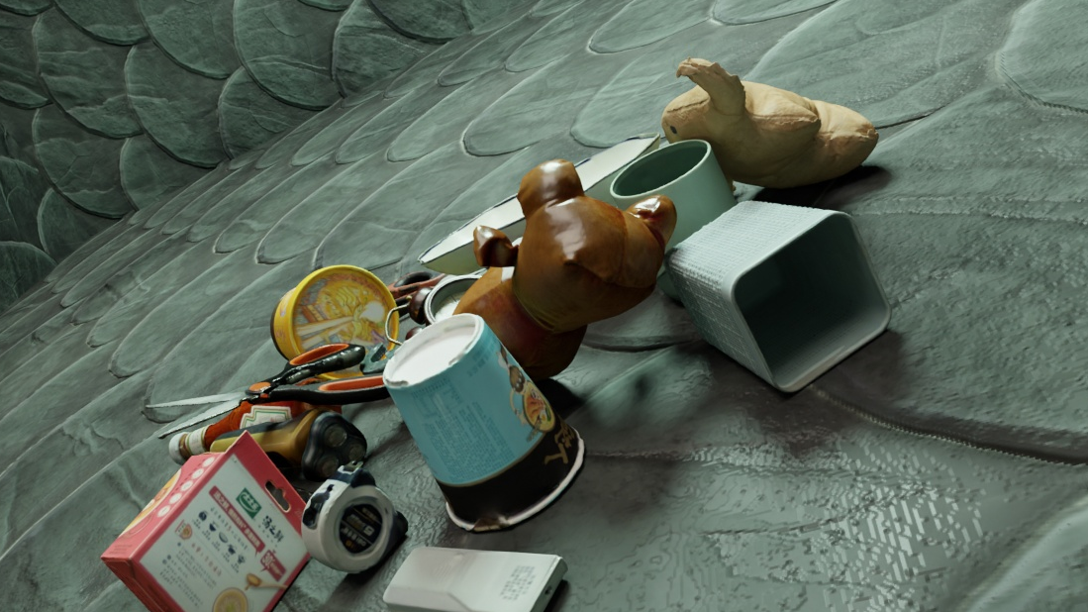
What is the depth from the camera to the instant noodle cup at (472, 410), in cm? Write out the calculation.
Edges: (402, 344), (541, 512)
Physical size across the view ≈ 15.0 cm
Apparent size = √((541 - 402)² + (512 - 344)²) = 218 px
Focal length ≈ 910 px
Depth = focal length · physical size / apparent size = 910 · 15.0 / 218 = 62.6 cm
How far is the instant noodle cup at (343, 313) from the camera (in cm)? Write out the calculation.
Edges: (271, 319), (399, 319)
Physical size across the view ≈ 13.5 cm
Apparent size = 399 - 271 = 128 px
Depth = focal length · physical size / apparent size = 910 · 13.5 / 128 = 96.0 cm
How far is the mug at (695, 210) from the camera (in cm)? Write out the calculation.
Edges: (614, 180), (678, 298)
Physical size across the view ≈ 10.8 cm
Apparent size = √((678 - 614)² + (298 - 180)²) = 134 px
Depth = focal length · physical size / apparent size = 910 · 10.8 / 134 = 73.3 cm
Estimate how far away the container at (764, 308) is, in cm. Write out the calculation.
Edges: (701, 336), (857, 229)
Physical size across the view ≈ 12.5 cm
Apparent size = √((857 - 701)² + (336 - 229)²) = 189 px
Depth = focal length · physical size / apparent size = 910 · 12.5 / 189 = 60.2 cm
